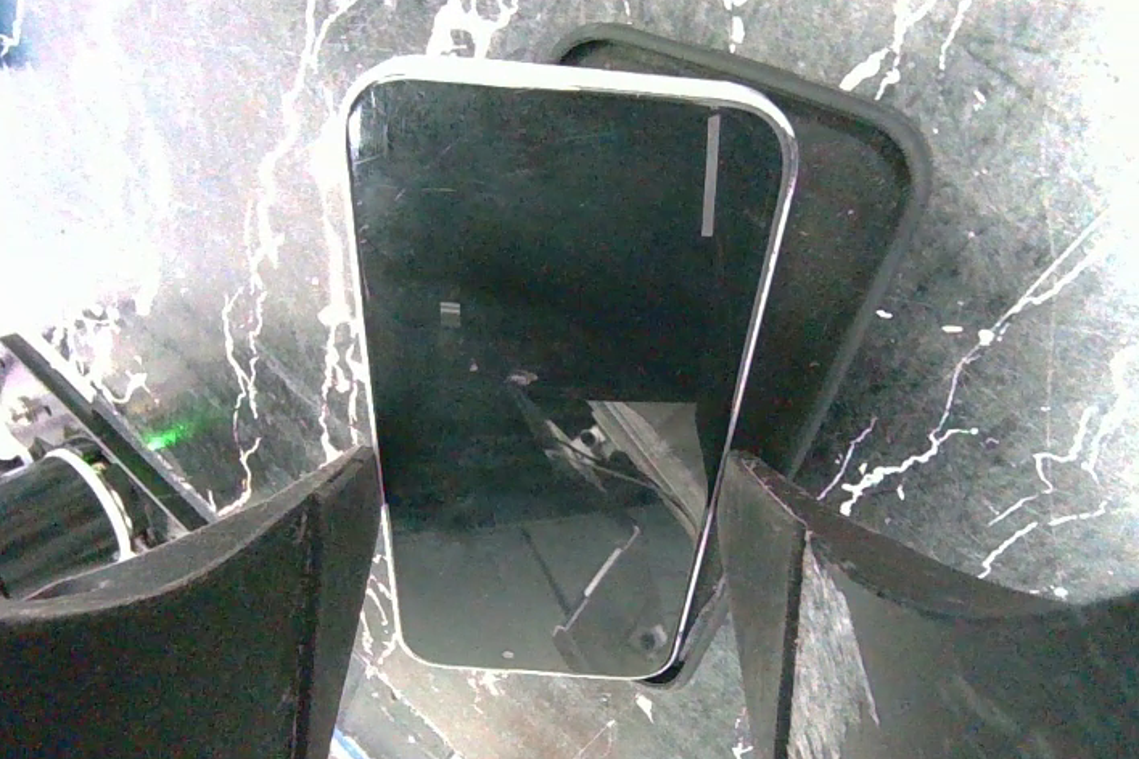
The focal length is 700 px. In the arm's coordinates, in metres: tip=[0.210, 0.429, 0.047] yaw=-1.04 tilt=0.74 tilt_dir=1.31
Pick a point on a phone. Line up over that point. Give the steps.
Phone: at (568, 193)
Where the gripper would land: (550, 464)
Offset right in the picture ≈ 0.015 m
Offset up in the picture ≈ 0.059 m
Picture right, in the arm's axes = (cos(yaw), sin(yaw)) = (cos(-1.04), sin(-1.04)) = (0.506, -0.862)
Picture up, in the arm's axes = (-sin(yaw), cos(yaw)) = (0.862, 0.506)
Move = offset right × picture right + offset up × picture up = 0.015 × (0.506, -0.862) + 0.059 × (0.862, 0.506) = (0.058, 0.017) m
Goal = tip + move = (0.210, 0.429) + (0.058, 0.017) = (0.268, 0.446) m
Distance to move = √(0.058² + 0.017²) = 0.060 m
Already lined up (within 0.02 m)? 0.060 ≥ 0.02, so no
